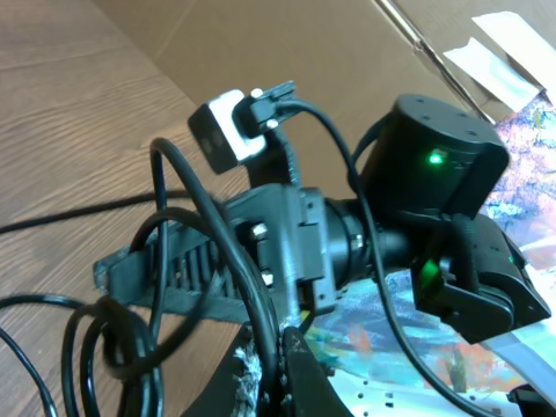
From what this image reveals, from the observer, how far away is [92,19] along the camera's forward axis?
0.804 m

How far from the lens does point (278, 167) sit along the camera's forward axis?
224 mm

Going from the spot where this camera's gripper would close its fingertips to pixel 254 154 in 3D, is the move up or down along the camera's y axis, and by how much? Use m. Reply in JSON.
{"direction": "up", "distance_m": 0.065}

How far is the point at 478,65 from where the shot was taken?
0.698 m

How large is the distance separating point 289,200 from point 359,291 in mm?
901

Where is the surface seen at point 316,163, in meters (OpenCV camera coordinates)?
(0.090, -0.103, 0.870)

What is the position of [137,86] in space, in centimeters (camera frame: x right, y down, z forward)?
(-29.1, -25.3, 77.7)

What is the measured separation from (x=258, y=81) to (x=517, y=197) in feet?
2.019

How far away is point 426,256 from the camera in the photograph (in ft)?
0.831

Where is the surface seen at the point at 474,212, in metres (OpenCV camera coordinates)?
(0.121, 0.002, 0.230)

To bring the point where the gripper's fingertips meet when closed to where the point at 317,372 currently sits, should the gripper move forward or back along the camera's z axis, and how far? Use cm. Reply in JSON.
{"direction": "back", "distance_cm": 2.8}

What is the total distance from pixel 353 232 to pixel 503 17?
2.149 feet

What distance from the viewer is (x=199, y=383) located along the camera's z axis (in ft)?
1.652

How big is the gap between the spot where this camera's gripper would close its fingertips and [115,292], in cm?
8.2

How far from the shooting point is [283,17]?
74.6 cm

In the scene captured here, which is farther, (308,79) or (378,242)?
(308,79)

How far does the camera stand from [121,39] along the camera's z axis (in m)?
0.834

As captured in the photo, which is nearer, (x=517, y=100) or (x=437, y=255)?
(x=437, y=255)

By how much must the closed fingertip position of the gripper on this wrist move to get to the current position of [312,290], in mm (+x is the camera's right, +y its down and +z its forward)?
(18, 6, 87)

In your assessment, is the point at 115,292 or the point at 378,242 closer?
the point at 115,292

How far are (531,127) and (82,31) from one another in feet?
3.017

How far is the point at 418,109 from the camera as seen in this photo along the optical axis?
0.213 meters

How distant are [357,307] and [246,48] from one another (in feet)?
2.379

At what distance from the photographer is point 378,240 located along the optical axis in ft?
0.767

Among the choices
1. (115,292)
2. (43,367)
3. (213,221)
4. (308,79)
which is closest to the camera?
(213,221)

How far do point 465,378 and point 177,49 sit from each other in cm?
117.1

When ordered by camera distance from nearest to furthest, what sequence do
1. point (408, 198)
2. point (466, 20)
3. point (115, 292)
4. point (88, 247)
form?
point (115, 292), point (408, 198), point (88, 247), point (466, 20)
